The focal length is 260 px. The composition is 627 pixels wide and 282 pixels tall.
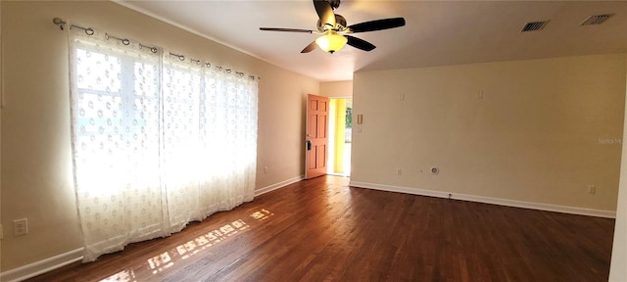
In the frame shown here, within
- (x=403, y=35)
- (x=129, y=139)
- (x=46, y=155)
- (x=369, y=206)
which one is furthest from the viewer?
(x=369, y=206)

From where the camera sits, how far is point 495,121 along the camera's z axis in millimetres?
4328

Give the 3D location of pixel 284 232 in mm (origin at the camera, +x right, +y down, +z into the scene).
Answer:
(-338, 1070, 3012)

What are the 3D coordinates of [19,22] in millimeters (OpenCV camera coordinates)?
(-2201, -890, 1928)

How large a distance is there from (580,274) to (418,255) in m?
1.33

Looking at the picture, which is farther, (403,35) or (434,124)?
(434,124)

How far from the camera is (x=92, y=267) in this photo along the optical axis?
2223 millimetres

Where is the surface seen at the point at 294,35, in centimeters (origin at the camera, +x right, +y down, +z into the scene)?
(-24, -132, 322)

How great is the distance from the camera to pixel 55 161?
2.15 meters

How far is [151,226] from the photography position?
2.79 m

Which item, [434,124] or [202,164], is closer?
[202,164]

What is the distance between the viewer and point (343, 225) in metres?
3.27

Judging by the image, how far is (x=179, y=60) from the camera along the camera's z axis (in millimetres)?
3002

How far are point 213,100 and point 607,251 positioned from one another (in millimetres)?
4791

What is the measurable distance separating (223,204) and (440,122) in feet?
12.9

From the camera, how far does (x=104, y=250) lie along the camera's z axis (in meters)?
2.41

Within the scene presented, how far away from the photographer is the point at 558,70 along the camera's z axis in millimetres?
3924

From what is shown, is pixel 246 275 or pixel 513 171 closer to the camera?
pixel 246 275

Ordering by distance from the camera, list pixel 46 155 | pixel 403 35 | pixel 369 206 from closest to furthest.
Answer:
pixel 46 155, pixel 403 35, pixel 369 206

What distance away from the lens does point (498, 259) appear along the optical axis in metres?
2.47

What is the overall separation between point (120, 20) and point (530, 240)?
16.2 feet

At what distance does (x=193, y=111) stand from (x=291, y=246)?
2.00m

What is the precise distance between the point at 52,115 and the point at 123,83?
1.92 feet
